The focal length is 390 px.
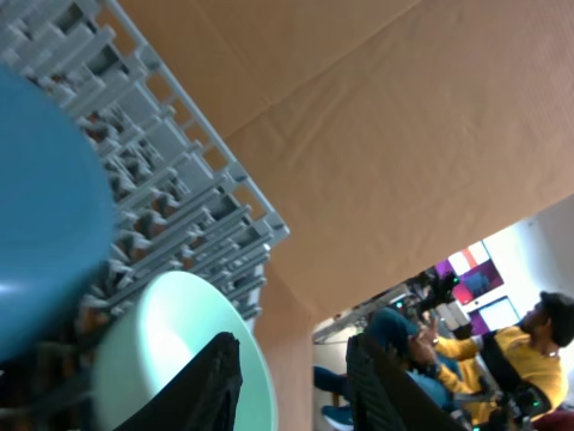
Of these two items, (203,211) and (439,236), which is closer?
(203,211)

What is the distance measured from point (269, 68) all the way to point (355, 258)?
36.9 centimetres

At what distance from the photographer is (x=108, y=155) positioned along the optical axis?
43.9 centimetres

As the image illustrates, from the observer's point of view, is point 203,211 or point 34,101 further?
point 203,211

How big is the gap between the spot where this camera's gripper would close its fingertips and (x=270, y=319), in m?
0.559

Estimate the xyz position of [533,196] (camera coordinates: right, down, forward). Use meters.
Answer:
(0.423, -0.032, 0.654)

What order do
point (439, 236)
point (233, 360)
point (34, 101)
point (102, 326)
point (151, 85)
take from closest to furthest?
point (233, 360)
point (34, 101)
point (102, 326)
point (151, 85)
point (439, 236)

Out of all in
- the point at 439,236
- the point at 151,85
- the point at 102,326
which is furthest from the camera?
the point at 439,236

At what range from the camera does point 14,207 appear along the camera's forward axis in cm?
20.6

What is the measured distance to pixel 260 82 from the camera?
0.612 m

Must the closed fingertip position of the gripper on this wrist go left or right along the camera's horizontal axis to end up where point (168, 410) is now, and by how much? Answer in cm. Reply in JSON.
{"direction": "left", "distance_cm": 1.9}

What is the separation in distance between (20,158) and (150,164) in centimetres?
30.0

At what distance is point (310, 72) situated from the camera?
1.969ft

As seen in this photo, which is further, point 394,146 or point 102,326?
point 394,146

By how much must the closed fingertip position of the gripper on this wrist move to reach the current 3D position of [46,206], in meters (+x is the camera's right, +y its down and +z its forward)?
(-0.138, -0.039, 0.127)

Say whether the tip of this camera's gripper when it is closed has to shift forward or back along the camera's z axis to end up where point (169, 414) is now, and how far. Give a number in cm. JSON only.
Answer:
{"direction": "back", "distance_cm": 3.7}

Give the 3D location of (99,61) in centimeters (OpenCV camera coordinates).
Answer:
(-23.8, -19.5, 49.4)

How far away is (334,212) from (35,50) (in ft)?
1.585

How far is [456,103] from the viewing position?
0.601 m

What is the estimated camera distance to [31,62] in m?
0.407

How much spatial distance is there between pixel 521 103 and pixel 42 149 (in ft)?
2.097

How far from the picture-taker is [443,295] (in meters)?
2.108

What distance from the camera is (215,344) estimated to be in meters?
0.086

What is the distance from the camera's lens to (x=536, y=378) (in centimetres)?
162.6

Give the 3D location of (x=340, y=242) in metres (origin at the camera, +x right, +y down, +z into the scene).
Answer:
(0.099, 0.050, 0.720)

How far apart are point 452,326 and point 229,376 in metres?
2.334

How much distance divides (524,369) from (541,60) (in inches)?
63.26
